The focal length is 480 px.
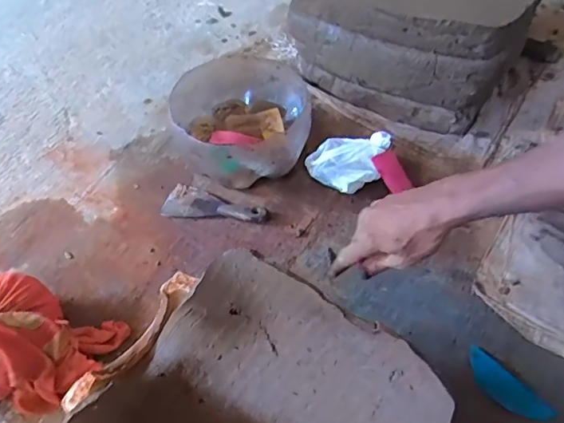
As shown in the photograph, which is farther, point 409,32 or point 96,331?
point 409,32

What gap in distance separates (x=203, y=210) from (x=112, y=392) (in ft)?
1.22

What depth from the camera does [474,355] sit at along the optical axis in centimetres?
65.2

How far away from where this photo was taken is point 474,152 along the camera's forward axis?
34.84 inches

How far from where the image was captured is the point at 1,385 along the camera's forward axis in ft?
1.94

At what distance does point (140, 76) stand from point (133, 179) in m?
0.30

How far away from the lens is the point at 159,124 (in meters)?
0.95

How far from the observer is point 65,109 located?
98.5 cm

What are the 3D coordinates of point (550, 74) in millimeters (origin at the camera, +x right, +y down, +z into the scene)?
(559, -285, 1010)

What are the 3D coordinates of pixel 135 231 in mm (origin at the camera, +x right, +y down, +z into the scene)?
(-248, 33, 806)

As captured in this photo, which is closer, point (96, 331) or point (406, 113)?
point (96, 331)

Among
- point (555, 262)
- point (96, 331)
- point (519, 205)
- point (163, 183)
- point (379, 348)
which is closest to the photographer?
point (519, 205)

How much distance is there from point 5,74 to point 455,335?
1.06 metres

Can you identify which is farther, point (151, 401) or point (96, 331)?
point (96, 331)

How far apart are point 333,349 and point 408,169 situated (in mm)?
451

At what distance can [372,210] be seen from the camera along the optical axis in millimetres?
539

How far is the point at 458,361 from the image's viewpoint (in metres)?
0.68

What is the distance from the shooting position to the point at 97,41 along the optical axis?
1.12 meters

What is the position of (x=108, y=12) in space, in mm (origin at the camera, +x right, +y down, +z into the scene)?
(-431, -493, 1183)

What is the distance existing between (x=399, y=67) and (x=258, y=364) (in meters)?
0.55

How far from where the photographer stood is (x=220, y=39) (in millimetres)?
1124

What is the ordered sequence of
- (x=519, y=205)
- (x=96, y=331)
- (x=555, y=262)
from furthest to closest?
(x=555, y=262), (x=96, y=331), (x=519, y=205)

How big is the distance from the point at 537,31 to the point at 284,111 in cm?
59.0
